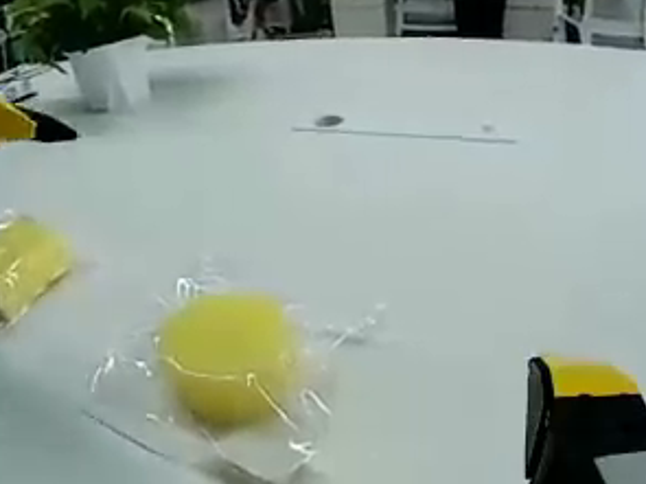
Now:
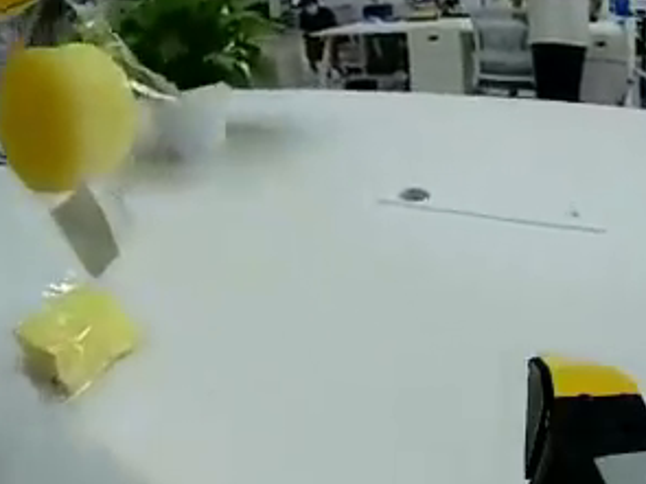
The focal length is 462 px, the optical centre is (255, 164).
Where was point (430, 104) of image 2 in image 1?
[347, 46]
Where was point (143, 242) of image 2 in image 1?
[71, 180]
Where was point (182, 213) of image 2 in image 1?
[109, 157]
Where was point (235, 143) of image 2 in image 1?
[160, 94]
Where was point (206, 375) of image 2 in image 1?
[136, 289]
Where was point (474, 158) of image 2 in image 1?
[389, 89]
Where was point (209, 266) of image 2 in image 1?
[135, 197]
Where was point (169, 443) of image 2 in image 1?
[105, 352]
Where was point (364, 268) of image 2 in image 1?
[282, 185]
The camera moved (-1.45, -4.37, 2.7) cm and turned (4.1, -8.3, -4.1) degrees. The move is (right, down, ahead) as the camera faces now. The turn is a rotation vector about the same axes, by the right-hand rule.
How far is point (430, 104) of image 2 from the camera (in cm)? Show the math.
In image 1: (347, 46)
Lens distortion: too large to triangulate
Depth by eye ≈ 98.6 cm
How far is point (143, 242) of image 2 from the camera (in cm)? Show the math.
In image 1: (71, 180)
Lens distortion: too large to triangulate
Depth by eye ≈ 56.5 cm
